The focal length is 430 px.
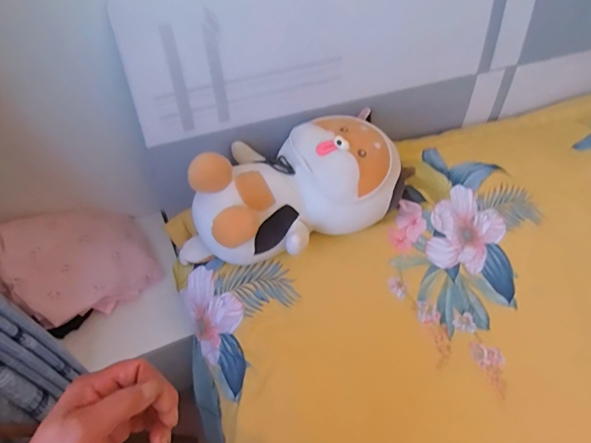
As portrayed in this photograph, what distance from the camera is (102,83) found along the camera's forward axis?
29.37 inches

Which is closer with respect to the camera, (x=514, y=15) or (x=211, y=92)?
(x=211, y=92)

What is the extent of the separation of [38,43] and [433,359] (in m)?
0.857

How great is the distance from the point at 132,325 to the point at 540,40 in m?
1.412

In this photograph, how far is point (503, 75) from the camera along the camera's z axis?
43.39 inches

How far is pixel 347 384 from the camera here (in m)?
0.823

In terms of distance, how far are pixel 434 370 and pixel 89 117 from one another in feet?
2.697

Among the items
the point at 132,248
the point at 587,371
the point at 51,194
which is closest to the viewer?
the point at 587,371

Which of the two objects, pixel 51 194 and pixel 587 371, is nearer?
pixel 587 371

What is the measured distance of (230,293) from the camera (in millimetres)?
865

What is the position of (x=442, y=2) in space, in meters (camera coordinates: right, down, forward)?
(0.329, -0.490, 0.954)

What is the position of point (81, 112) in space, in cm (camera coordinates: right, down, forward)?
(-39.1, -19.8, 77.8)

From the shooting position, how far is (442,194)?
3.181 ft

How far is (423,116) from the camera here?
1.079 m

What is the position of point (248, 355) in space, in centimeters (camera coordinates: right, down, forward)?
(-9.1, 26.2, 83.1)

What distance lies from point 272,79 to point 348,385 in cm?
64.1

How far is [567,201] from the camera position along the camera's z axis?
1059 millimetres

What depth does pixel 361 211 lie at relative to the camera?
0.839 meters

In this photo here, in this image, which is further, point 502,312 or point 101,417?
point 502,312

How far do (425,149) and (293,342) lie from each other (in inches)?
22.25

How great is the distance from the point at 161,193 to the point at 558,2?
1243mm

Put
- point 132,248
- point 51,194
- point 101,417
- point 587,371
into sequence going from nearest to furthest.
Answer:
point 101,417
point 587,371
point 51,194
point 132,248

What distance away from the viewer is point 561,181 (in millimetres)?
1084
